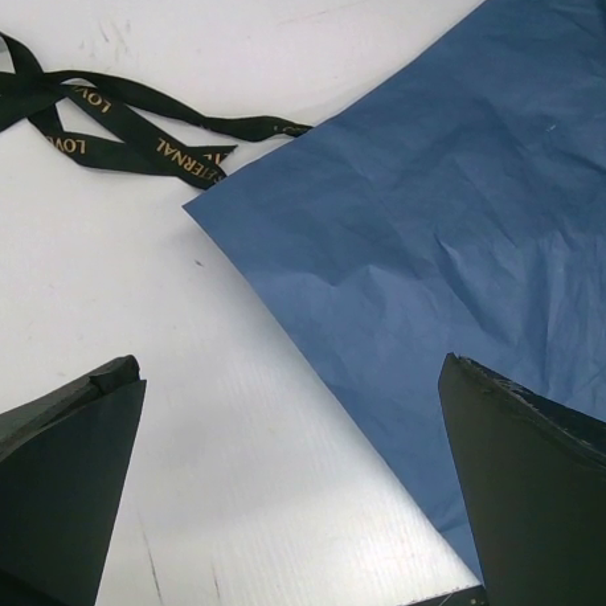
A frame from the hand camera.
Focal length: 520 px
The black ribbon lies roughly 15.0 inches from the fingertips.
Projected onto the approach axis, the distance from the fingertips to the dark blue sheet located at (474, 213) comes to 8.1 inches.
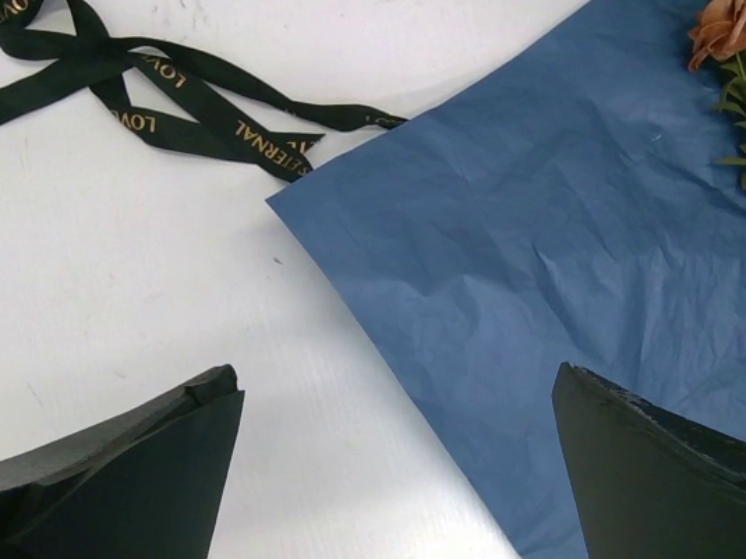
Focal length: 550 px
The black ribbon lies roughly 14.7 inches from the fingertips.
Projected onto the approach axis, the distance from the fingertips to the dark blue sheet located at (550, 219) comes to 8.0 inches.
